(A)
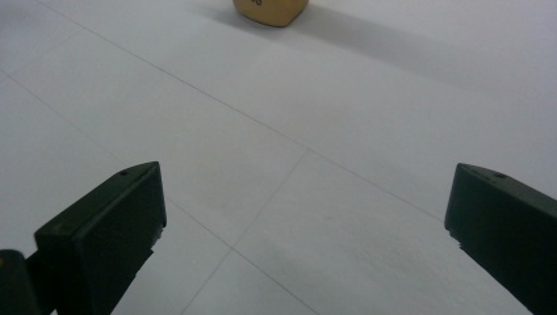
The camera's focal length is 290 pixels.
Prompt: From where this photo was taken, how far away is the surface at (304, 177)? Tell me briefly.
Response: That's 0.212 meters.

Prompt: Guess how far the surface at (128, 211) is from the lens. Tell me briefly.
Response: The camera is 0.071 meters from the surface at (128, 211).

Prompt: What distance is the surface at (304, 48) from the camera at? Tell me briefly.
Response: It's about 0.284 meters away.

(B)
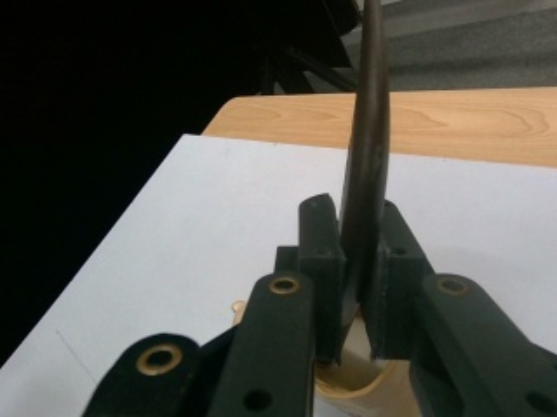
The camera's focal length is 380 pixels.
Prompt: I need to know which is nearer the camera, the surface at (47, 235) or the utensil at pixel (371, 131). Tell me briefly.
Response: The closer one is the utensil at pixel (371, 131).

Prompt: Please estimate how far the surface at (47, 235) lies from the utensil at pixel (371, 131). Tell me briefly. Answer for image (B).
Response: Best guess: 1.096 meters.

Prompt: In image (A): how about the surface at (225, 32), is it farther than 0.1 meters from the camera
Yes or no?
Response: yes

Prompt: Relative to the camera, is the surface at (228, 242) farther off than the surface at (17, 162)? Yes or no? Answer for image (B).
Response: no

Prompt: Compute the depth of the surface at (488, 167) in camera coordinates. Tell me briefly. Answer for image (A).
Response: Close to 0.205 meters.

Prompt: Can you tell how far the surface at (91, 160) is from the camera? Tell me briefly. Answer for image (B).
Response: That's 1.043 meters.

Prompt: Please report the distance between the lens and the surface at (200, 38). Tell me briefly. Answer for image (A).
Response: Its depth is about 0.303 meters.

